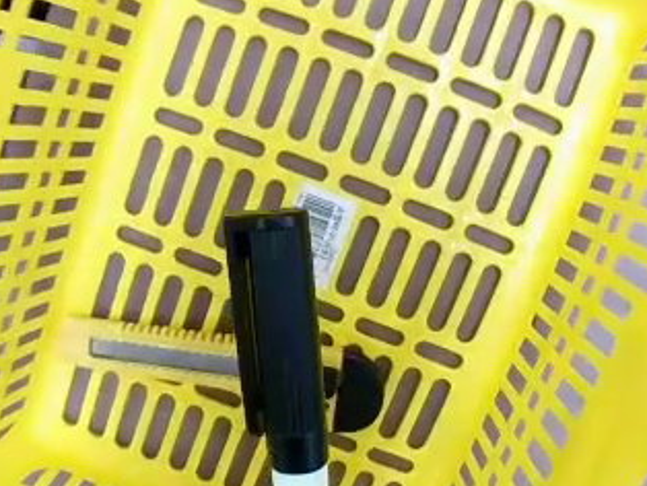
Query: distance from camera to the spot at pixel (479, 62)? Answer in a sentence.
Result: The spot at pixel (479, 62) is at a depth of 30 centimetres.
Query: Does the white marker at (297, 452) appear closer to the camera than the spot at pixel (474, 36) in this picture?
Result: yes
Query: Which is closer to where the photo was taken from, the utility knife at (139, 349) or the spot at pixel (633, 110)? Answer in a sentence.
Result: Between the utility knife at (139, 349) and the spot at pixel (633, 110), the lens is nearest to the spot at pixel (633, 110).
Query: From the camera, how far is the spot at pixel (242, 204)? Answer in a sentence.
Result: The picture puts the spot at pixel (242, 204) at a depth of 31 centimetres.
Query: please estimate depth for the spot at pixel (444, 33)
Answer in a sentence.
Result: The camera sees the spot at pixel (444, 33) at a depth of 30 centimetres.
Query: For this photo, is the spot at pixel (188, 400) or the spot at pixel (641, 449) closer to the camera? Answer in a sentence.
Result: The nearer to the camera, of the spot at pixel (188, 400) and the spot at pixel (641, 449), is the spot at pixel (641, 449).
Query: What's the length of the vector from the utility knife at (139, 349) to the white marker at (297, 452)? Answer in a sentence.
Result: Measured point to point, the utility knife at (139, 349) and the white marker at (297, 452) are 20 centimetres apart.
